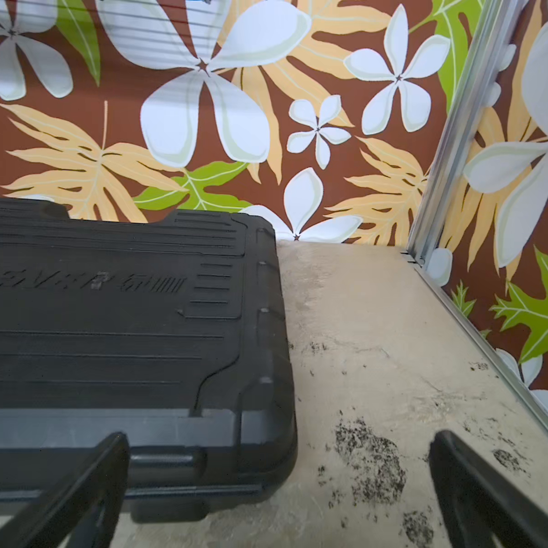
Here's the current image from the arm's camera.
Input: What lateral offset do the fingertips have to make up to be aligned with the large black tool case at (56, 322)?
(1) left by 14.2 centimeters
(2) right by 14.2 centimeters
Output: 1
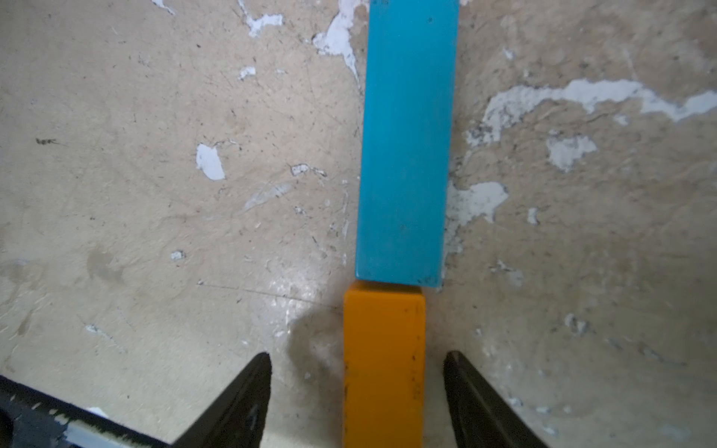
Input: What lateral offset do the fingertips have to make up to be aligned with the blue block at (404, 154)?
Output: Right by 1.6 centimeters
